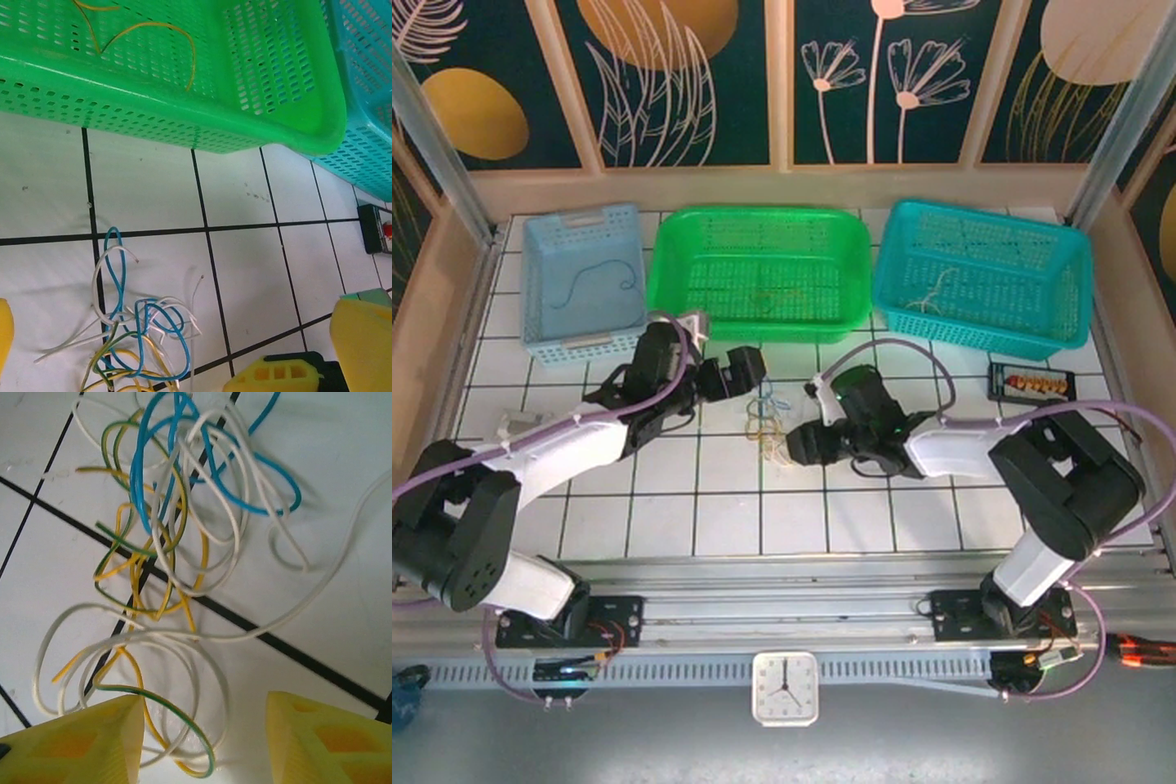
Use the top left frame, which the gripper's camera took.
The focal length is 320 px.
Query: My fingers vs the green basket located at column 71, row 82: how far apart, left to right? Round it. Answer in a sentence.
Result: Lining my fingers up with the green basket located at column 71, row 82 takes a sideways move of 4 centimeters left.
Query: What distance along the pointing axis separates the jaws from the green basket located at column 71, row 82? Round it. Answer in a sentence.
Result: Ignoring sideways offset, the green basket located at column 71, row 82 is ahead of the fingertips along the gripper's axis by 5 centimeters.
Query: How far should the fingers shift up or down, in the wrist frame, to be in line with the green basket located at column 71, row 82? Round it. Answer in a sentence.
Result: On the wrist cam picture, the green basket located at column 71, row 82 is away from where the fingers aim, vertically, by 6 centimeters up.
